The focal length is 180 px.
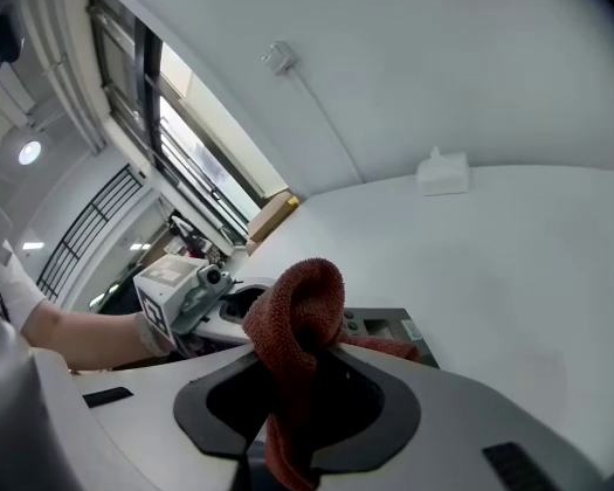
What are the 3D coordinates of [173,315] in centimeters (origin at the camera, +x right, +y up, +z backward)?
(-13.6, -7.1, -14.6)

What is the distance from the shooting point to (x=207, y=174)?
1865mm

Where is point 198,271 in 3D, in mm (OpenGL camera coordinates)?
(-130, -31, -188)

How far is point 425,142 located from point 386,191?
183 millimetres

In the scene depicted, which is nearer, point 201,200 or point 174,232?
point 201,200

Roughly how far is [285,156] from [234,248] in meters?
2.981

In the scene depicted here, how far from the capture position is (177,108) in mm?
1131

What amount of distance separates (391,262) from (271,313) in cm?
27.0

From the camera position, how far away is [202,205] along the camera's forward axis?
2.772 meters

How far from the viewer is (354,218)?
1.504 ft

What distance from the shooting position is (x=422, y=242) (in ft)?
0.898

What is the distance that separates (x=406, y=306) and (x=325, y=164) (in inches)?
23.88

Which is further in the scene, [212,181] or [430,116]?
[212,181]

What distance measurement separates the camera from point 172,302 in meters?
0.145

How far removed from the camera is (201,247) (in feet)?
9.538

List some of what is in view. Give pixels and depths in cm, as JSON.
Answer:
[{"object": "red cloth", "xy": [292, 309], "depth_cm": 7.9}]

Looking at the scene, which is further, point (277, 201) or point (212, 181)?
point (212, 181)

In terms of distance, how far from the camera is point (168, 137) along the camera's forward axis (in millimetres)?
1633
